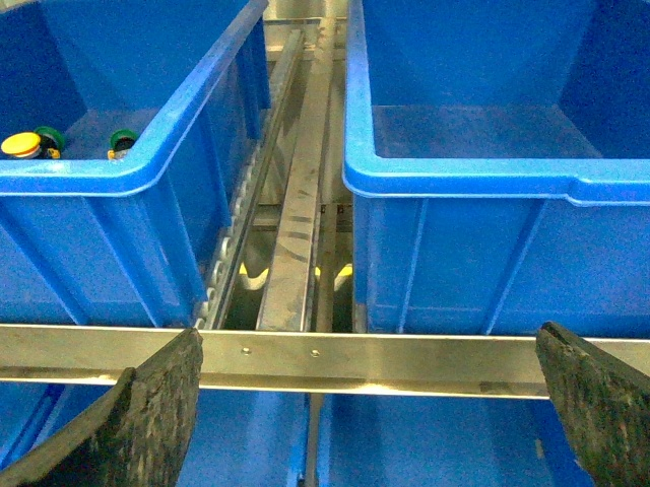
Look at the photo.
Is the steel rail near column 305, row 356 found on the right side of the jaws from the camera's view?
A) No B) Yes
A)
Robot, how far are your fingertips from the roller track near column 239, row 233?
A) 4.0 centimeters B) 8.1 centimeters C) 16.3 centimeters D) 32.6 centimeters
D)
In the direction the gripper is pointing, how far off is the steel rail near column 305, row 356?
A) 14.9 centimeters B) 7.6 centimeters C) 56.6 centimeters D) 29.0 centimeters
A)
